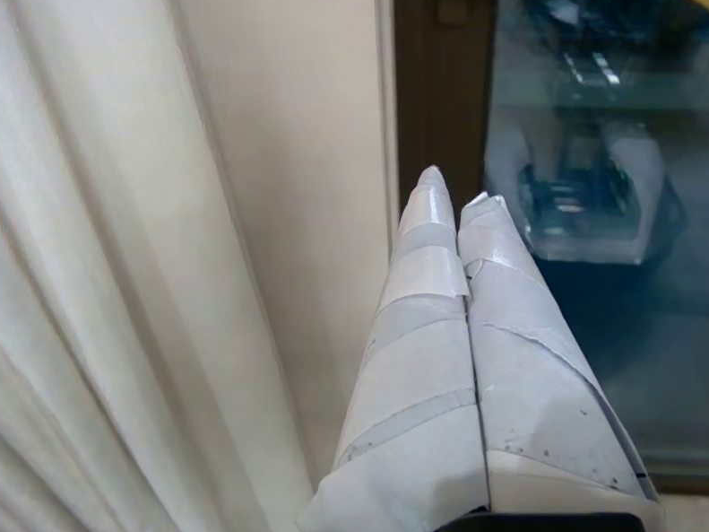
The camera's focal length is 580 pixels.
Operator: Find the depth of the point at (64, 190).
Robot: 474 millimetres.
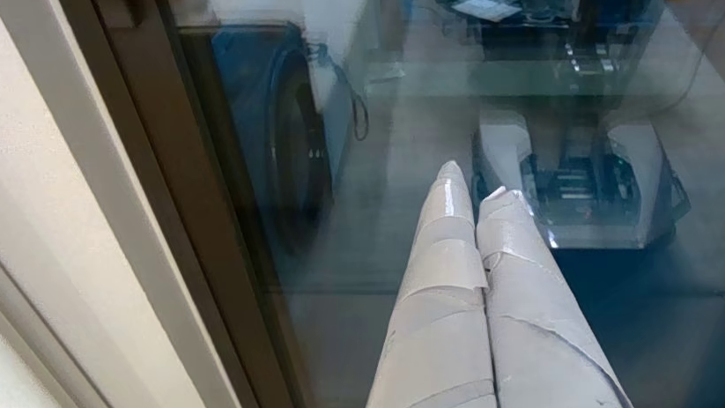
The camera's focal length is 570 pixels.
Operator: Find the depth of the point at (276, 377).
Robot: 1057 millimetres.
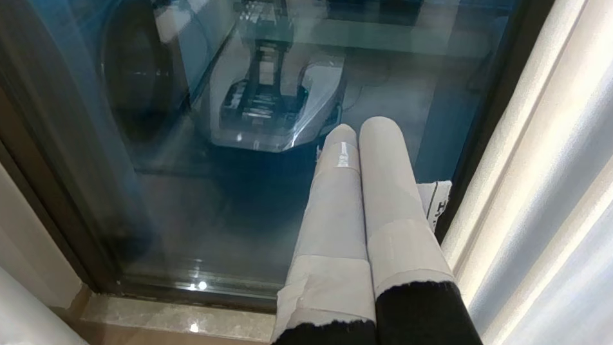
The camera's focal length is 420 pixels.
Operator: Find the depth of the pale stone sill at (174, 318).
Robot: 1271 millimetres.
